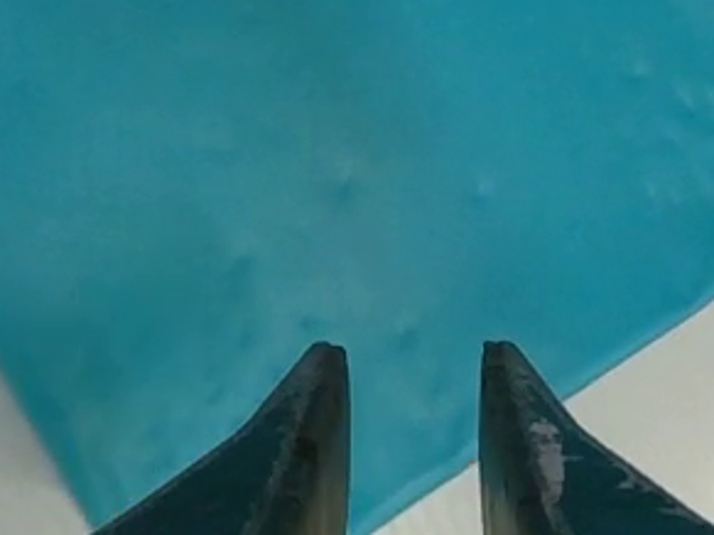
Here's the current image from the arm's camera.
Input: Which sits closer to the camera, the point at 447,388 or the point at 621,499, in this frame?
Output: The point at 621,499
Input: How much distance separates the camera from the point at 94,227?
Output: 7.2 inches
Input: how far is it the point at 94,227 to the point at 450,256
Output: 2.6 inches
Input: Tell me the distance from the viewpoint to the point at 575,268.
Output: 8.5 inches
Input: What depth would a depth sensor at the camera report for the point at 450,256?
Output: 8.1 inches
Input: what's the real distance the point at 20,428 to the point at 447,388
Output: 3.9 inches
